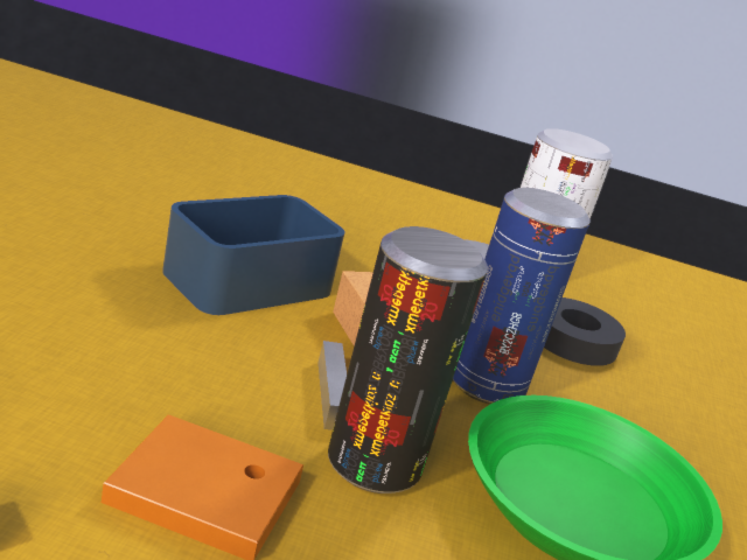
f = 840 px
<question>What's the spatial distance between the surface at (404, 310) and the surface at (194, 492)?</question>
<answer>130 millimeters</answer>
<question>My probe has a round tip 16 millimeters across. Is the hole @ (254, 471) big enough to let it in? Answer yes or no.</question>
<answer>no</answer>
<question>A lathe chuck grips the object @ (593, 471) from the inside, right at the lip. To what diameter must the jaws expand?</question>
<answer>130 millimeters</answer>
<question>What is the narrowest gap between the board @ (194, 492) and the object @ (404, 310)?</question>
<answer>20 millimeters</answer>
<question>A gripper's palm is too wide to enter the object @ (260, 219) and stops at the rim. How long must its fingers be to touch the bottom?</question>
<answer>46 millimeters</answer>
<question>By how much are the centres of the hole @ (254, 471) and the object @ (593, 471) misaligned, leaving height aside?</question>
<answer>181 millimeters</answer>
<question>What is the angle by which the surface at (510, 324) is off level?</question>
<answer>90 deg</answer>
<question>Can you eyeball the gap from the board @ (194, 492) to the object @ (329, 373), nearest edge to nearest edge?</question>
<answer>50 millimeters</answer>
